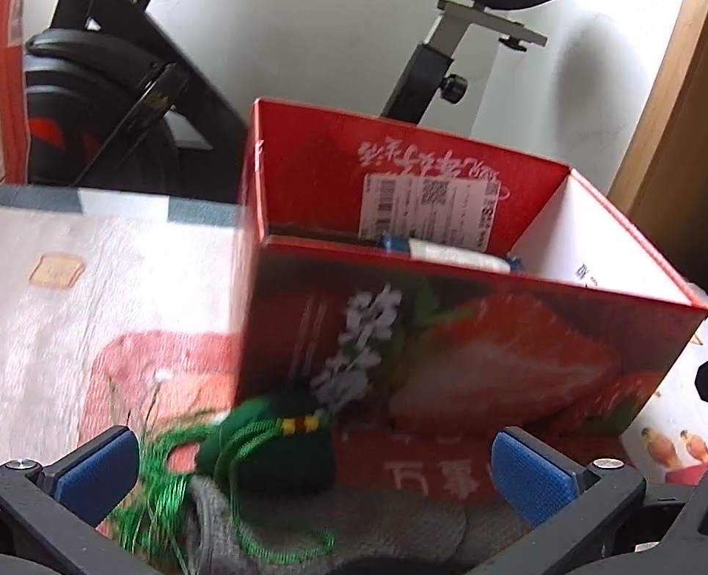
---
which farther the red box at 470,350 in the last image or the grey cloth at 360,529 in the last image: The red box.
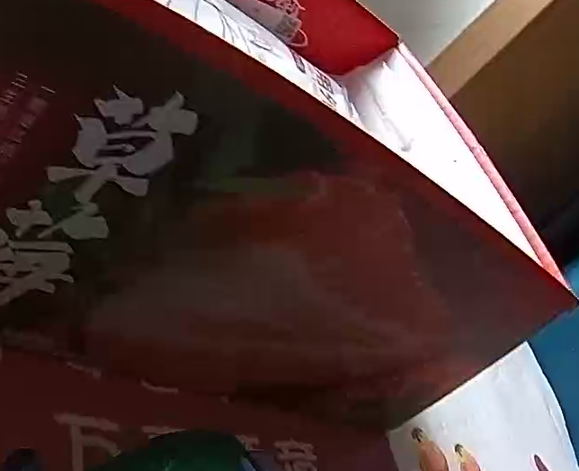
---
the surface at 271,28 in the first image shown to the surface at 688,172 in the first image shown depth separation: 14.3 inches.
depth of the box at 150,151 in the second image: 6.6 inches.
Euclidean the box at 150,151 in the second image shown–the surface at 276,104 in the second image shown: 1.4 inches.
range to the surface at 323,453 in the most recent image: 12.2 inches.
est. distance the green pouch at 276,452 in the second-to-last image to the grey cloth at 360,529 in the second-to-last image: 2.3 inches.
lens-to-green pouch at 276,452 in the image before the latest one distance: 9.7 inches.
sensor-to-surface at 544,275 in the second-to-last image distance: 19.3 inches.
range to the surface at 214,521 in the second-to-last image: 8.8 inches.
